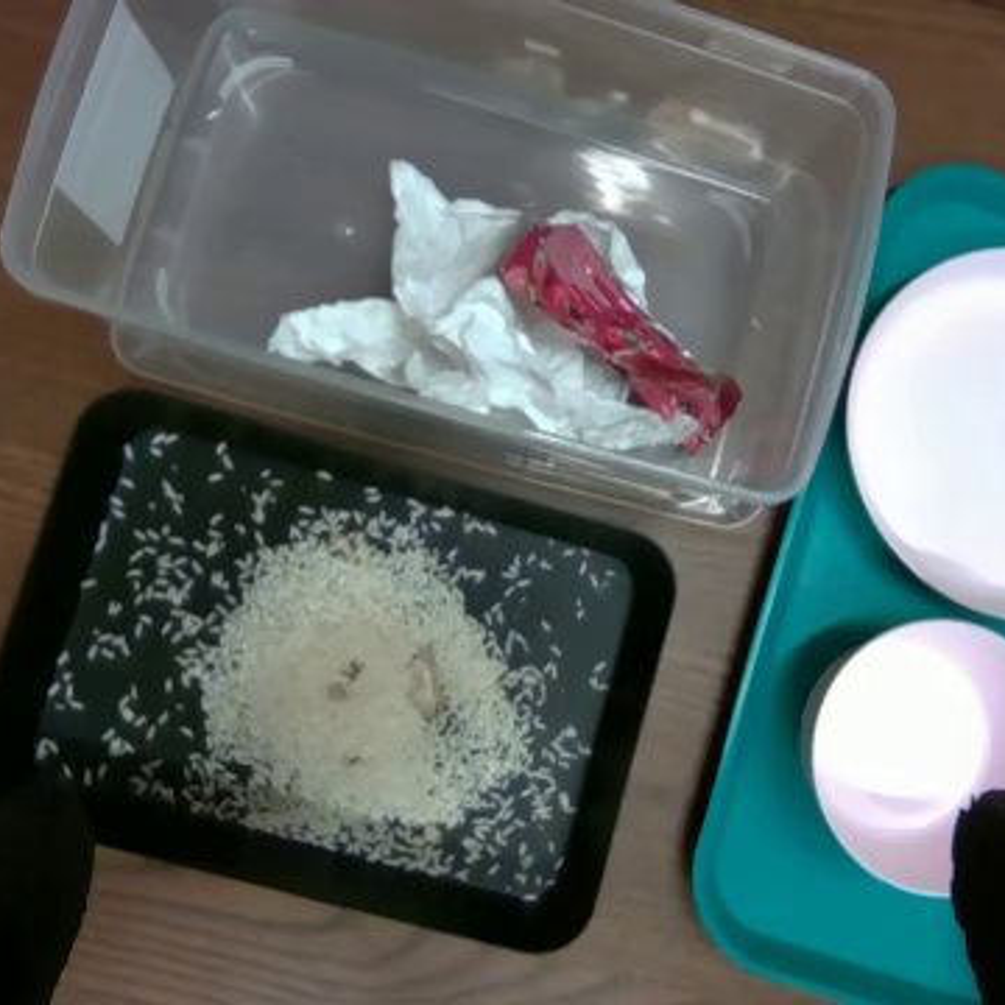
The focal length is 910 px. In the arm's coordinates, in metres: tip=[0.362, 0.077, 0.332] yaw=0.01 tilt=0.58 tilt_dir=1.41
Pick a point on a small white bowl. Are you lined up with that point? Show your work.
Small white bowl: at (936, 727)
Spot straight below the gripper: (444, 655)
Error right in the picture ≈ 0.242 m
Error up in the picture ≈ -0.034 m
Picture right, in the arm's axes = (cos(yaw), sin(yaw)) = (cos(0.01), sin(0.01)) = (1.000, 0.010)
Picture up, in the arm's axes = (-sin(yaw), cos(yaw)) = (-0.010, 1.000)
Move = error right × picture right + error up × picture up = 0.242 × (1.000, 0.010) + (-0.034) × (-0.010, 1.000) = (0.242, -0.032) m
Target = tip + move = (0.362, 0.077) + (0.242, -0.032) = (0.604, 0.045) m
Length of the move = √(0.242² + (-0.032)²) = 0.244 m
Lined up (within 0.02 m)? 0.244 ≥ 0.02, so no
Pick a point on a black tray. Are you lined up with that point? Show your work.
Black tray: at (534, 922)
Spot straight below the gripper: (444, 655)
Error right in the picture ≈ 0.044 m
Error up in the picture ≈ -0.122 m
Picture right, in the arm's axes = (cos(yaw), sin(yaw)) = (cos(0.01), sin(0.01)) = (1.000, 0.010)
Picture up, in the arm's axes = (-sin(yaw), cos(yaw)) = (-0.010, 1.000)
Move = error right × picture right + error up × picture up = 0.044 × (1.000, 0.010) + (-0.122) × (-0.010, 1.000) = (0.045, -0.122) m
Target = tip + move = (0.362, 0.077) + (0.045, -0.122) = (0.407, -0.045) m
Length of the move = √(0.045² + (-0.122)²) = 0.130 m
Lined up (within 0.02 m)? 0.130 ≥ 0.02, so no
